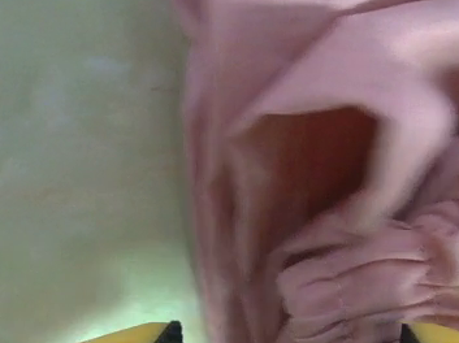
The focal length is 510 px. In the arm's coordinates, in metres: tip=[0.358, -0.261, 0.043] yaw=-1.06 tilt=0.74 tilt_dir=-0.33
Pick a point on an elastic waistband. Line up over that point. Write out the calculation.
Elastic waistband: pixel (354, 300)
Spot straight below the gripper: (289, 316)
Error right in the picture ≈ 0.010 m
Error up in the picture ≈ 0.003 m
Picture right, in the arm's axes = (cos(yaw), sin(yaw)) = (cos(-1.06), sin(-1.06)) = (0.489, -0.872)
Picture up, in the arm's axes = (-sin(yaw), cos(yaw)) = (0.872, 0.489)
Move = error right · picture right + error up · picture up = 0.010 · (0.489, -0.872) + 0.003 · (0.872, 0.489) = (0.008, -0.007) m
New position = tip + move = (0.358, -0.261) + (0.008, -0.007) = (0.366, -0.268) m
Length of the move = √(0.008² + (-0.007)²) = 0.011 m
Already lined up (within 0.02 m)? 0.011 < 0.02, so yes
